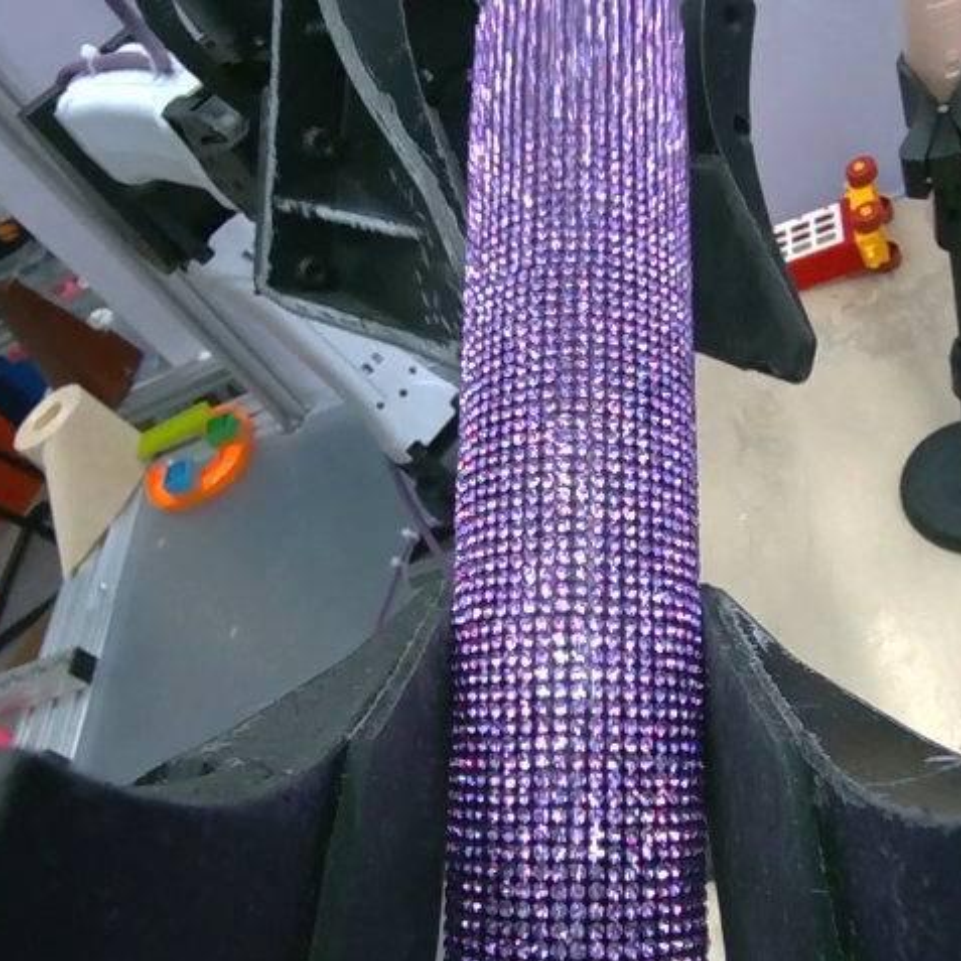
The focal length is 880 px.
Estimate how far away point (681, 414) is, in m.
0.132
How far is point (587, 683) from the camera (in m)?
0.118
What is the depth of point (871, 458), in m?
0.663
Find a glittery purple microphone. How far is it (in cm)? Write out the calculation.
Location: (581, 373)
Edge pixels: (460, 482), (696, 482)
Apparent span = 696 - 460 = 236 px
True span ~ 3.5 cm
Depth = focal length * true span / apparent span = 880 * 3.5 / 236 = 13.1 cm
